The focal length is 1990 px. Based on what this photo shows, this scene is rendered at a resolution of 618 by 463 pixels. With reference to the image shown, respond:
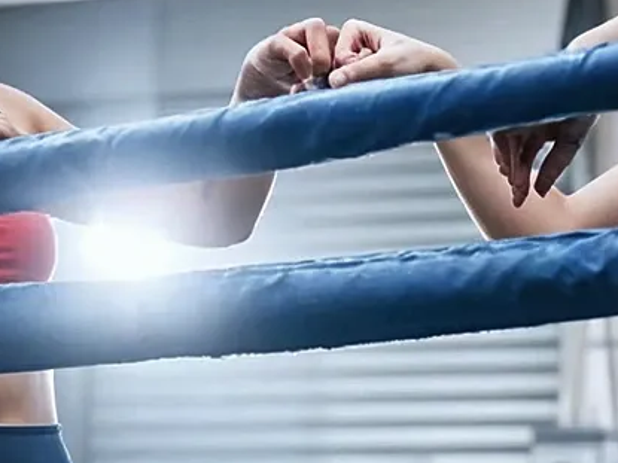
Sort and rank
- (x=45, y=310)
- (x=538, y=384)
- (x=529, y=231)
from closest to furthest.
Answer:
(x=45, y=310) → (x=529, y=231) → (x=538, y=384)

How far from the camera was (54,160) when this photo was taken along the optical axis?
1.53m

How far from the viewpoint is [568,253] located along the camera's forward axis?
1346 mm

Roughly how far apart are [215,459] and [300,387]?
40cm

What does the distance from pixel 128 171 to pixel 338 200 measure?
17.2 ft

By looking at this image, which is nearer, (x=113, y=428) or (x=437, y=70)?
(x=437, y=70)

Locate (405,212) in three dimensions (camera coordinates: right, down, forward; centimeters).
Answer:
(32, -6, 655)

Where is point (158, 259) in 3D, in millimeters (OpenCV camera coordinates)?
(-516, 97, 6900)

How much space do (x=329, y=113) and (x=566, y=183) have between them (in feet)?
15.0

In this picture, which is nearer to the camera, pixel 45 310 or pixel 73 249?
pixel 45 310

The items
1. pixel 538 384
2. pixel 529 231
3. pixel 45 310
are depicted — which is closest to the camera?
pixel 45 310

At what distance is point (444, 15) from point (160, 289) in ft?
16.7

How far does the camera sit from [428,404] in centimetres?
656

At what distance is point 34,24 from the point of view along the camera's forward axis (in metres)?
7.18

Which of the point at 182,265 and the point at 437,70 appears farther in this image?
the point at 182,265

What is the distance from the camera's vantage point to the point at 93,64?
704 cm

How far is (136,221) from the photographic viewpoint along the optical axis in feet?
6.37

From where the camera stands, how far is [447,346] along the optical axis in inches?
258

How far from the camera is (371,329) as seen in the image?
1.39 m

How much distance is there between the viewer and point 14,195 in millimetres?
1552

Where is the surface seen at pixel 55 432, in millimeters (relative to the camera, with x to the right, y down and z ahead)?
(-228, 181, 1818)

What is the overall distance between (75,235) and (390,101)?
5490 millimetres

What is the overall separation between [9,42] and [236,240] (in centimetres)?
533
